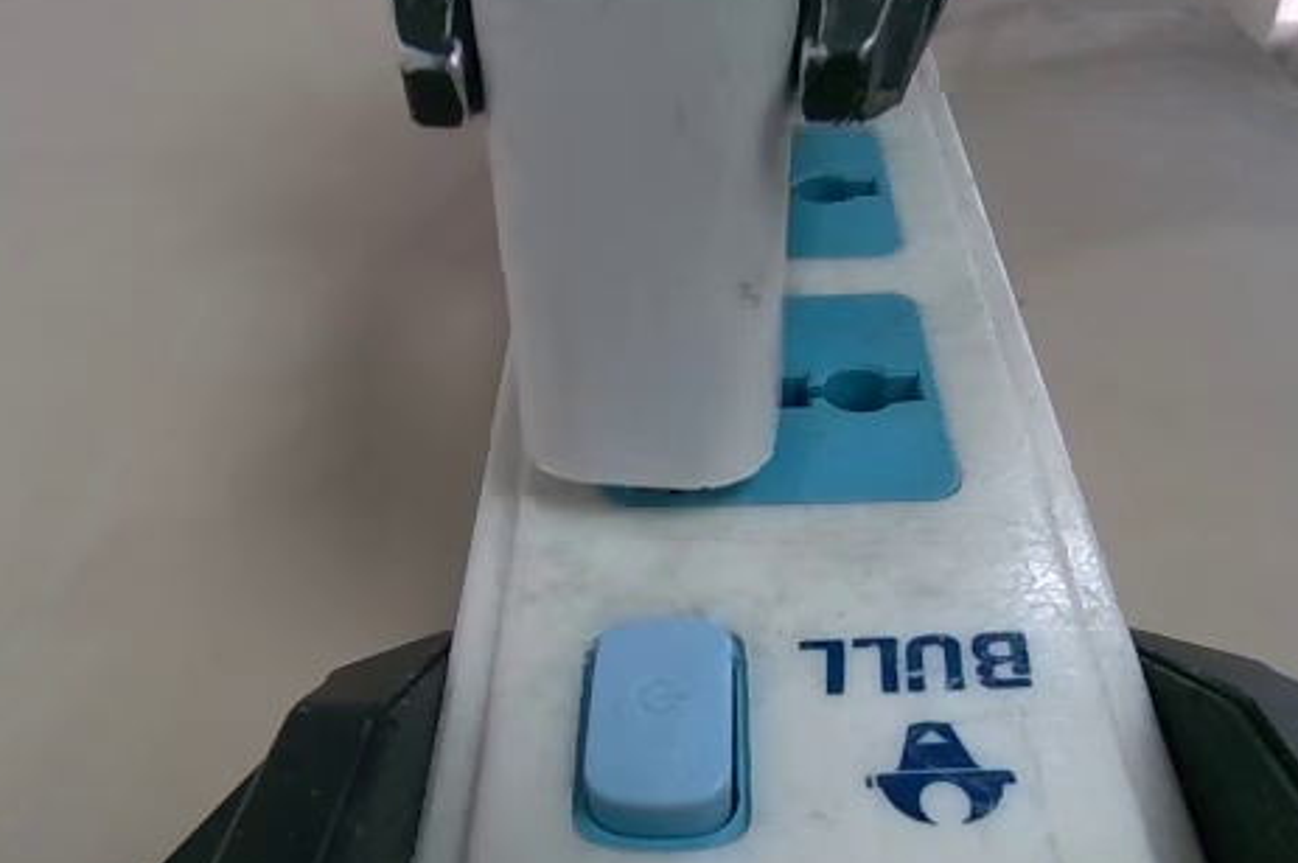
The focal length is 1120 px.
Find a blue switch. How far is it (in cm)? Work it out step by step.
Pixel: (660, 769)
Opposite edges: (583, 734), (740, 731)
Size in the image = √((740 − 583)² + (734 − 731)²) = 157 px
Real size ≈ 1.2 cm
Distance = focal length × real size / size in the image = 1120 × 1.2 / 157 = 8.6 cm
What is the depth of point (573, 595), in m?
0.10
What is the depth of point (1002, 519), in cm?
10.0
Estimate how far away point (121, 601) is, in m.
0.14
